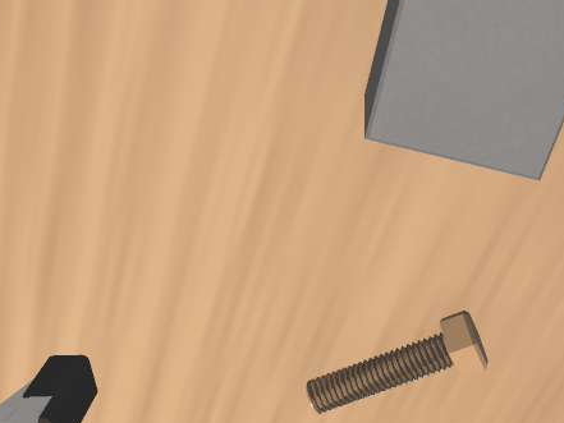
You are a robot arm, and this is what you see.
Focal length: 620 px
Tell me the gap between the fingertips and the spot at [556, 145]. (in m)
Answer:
0.057 m
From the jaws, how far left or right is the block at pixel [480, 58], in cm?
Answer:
Right by 1.6 cm
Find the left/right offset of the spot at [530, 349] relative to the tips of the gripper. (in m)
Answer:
Right by 0.038 m
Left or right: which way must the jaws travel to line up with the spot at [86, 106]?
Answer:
Left
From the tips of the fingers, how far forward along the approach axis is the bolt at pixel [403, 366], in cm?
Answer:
2.8 cm
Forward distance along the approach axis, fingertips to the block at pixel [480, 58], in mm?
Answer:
9 mm
